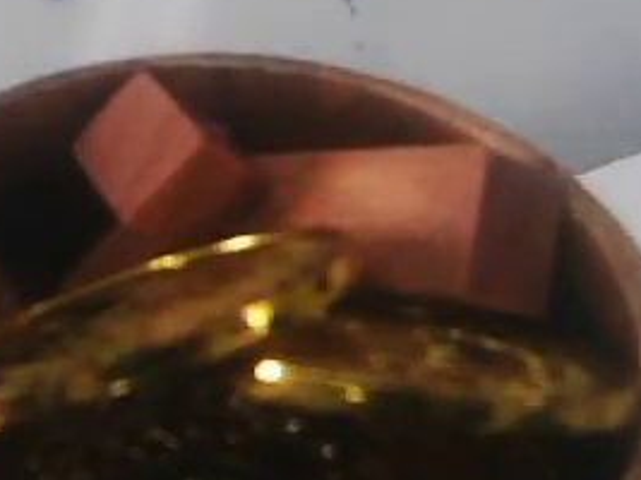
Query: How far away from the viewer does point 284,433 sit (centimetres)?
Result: Approx. 9.2 centimetres.
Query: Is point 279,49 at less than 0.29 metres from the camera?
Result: No.
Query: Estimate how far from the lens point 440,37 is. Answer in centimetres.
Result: Approx. 50.0 centimetres.
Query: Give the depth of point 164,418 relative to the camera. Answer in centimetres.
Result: Approx. 9.1 centimetres.
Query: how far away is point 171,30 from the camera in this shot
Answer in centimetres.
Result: Approx. 45.6 centimetres.
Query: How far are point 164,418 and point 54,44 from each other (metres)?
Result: Approx. 0.373 metres.
